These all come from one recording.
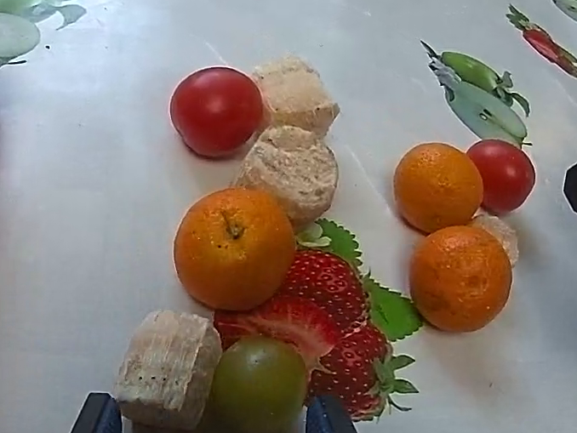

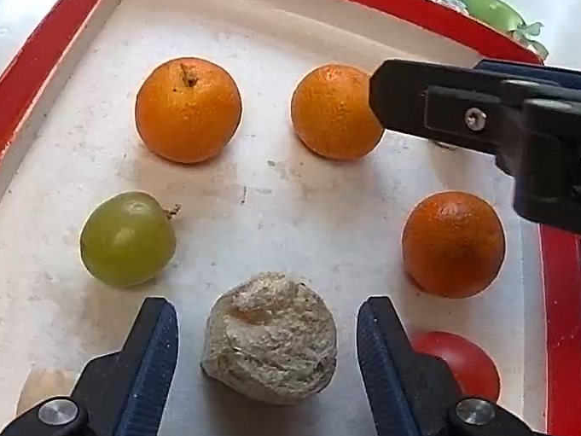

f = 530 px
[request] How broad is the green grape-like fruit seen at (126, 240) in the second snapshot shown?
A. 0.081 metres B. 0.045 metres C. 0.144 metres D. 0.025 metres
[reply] D
